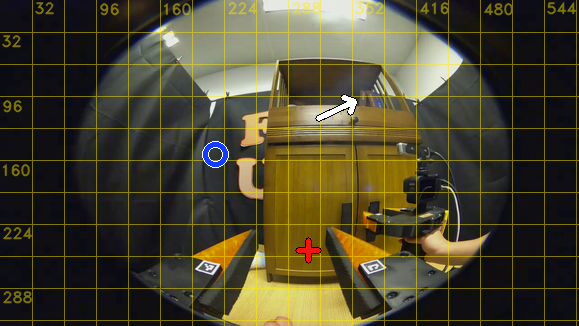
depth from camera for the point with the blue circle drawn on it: The point with the blue circle drawn on it sits about 102.6 centimetres away.
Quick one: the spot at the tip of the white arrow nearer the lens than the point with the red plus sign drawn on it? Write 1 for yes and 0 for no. 0
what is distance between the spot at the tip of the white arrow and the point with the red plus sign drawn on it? It comes to 102.3 centimetres.
